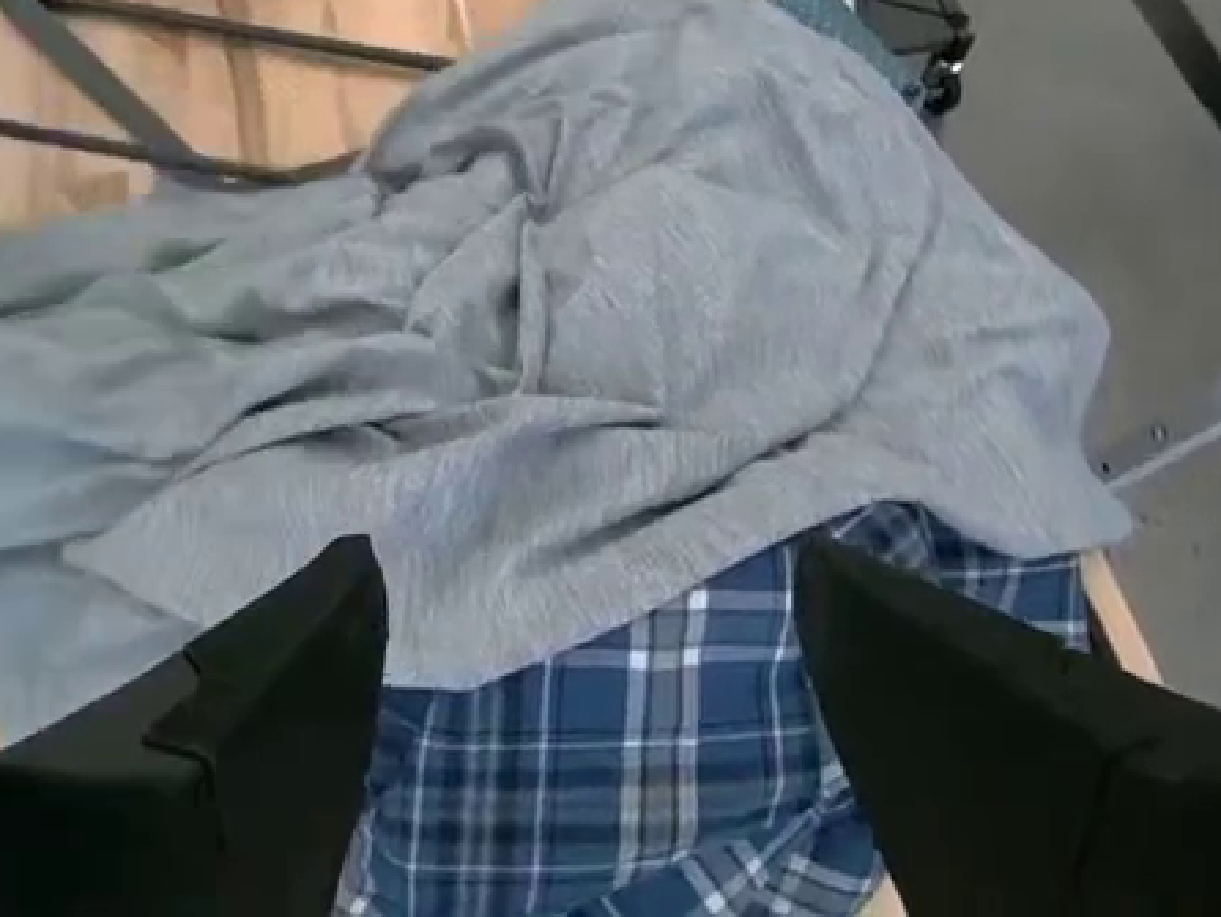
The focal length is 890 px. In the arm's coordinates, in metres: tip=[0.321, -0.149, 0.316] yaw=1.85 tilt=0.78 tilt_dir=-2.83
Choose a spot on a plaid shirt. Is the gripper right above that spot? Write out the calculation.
Plaid shirt: at (617, 784)
Spot straight below the gripper: (568, 721)
Gap right in the picture ≈ 0.015 m
Gap up in the picture ≈ -0.017 m
Picture right, in the arm's axes = (cos(yaw), sin(yaw)) = (cos(1.85), sin(1.85)) = (-0.276, 0.961)
Picture up, in the arm's axes = (-sin(yaw), cos(yaw)) = (-0.961, -0.276)
Move = gap right · picture right + gap up · picture up = 0.015 · (-0.276, 0.961) + (-0.017) · (-0.961, -0.276) = (0.012, 0.019) m
Target = tip + move = (0.321, -0.149) + (0.012, 0.019) = (0.333, -0.130) m
Length of the move = √(0.012² + 0.019²) = 0.022 m
Lined up (within 0.02 m)? 0.022 ≥ 0.02, so no
